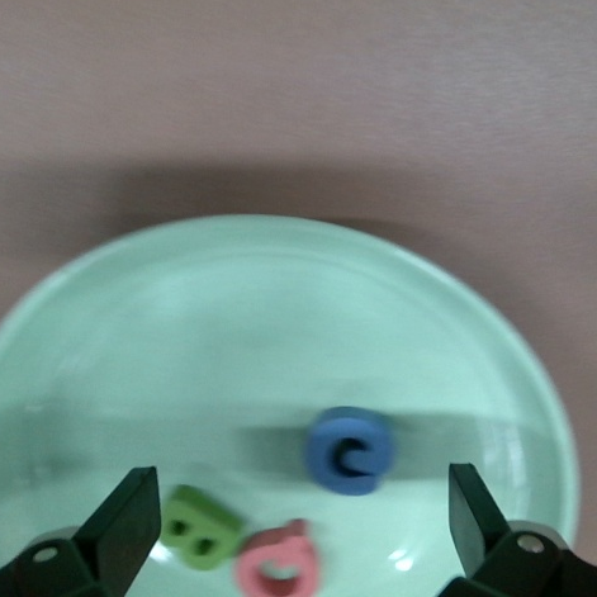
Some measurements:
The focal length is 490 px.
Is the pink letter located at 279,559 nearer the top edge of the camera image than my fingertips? No.
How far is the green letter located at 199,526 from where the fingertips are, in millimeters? Around 49 millimeters to the green letter located at 199,526.
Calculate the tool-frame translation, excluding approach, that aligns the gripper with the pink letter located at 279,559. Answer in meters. To center the pink letter located at 279,559 on the tool axis, the gripper moves 0.010 meters left and 0.042 meters down.
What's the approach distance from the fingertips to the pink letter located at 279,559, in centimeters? Approx. 1.5 centimeters.
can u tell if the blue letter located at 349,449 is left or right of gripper That's right.
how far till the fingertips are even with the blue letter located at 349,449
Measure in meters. Roughly 0.006 meters.
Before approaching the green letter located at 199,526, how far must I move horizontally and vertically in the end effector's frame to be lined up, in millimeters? To line the gripper up with the green letter located at 199,526 in its own frame, it should move 39 millimeters left and 27 millimeters down.
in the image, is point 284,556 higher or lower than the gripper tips In the image, point 284,556 appears lower than the gripper tips.
